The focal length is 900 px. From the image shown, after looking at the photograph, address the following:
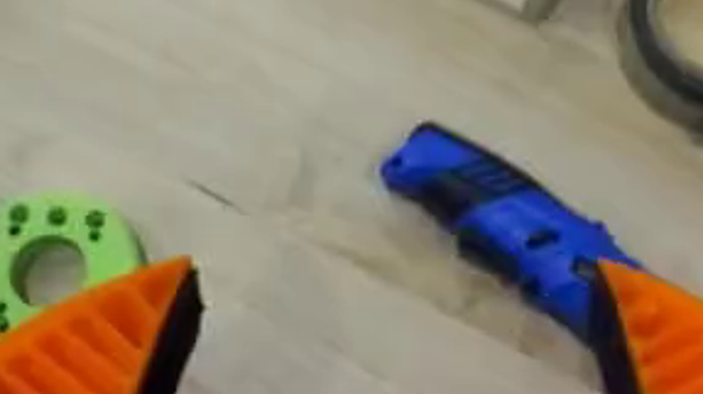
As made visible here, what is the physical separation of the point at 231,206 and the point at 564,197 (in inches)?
7.19

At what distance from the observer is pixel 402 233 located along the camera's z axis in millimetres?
484

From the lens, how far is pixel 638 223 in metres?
0.490

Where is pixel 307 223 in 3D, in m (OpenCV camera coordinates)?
(-0.024, 0.015, 0.483)

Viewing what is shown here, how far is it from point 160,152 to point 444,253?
16.5cm

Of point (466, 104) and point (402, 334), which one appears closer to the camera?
point (402, 334)

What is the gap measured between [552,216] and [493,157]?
0.044 metres

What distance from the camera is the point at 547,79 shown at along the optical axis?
0.520 meters

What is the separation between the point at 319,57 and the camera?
1.704ft

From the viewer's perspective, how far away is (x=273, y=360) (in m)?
0.457

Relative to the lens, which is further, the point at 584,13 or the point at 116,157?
the point at 584,13

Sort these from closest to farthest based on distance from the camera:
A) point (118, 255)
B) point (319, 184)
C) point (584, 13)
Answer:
1. point (118, 255)
2. point (319, 184)
3. point (584, 13)

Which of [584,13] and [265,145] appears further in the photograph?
[584,13]

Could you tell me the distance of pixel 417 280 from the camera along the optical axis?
474 mm

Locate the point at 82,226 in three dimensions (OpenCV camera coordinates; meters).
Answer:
(-0.137, 0.015, 0.458)

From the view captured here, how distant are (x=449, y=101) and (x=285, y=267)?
135 millimetres

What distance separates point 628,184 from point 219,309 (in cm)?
23.4

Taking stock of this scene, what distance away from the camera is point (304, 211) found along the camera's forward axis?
0.486 metres

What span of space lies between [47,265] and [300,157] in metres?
0.144

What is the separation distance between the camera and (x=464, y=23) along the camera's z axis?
1.742 feet

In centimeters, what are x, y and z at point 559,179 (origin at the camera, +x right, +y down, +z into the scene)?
(11.6, -0.9, 49.8)

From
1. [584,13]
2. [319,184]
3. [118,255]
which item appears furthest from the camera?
[584,13]

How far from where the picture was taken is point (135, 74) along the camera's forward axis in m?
0.511
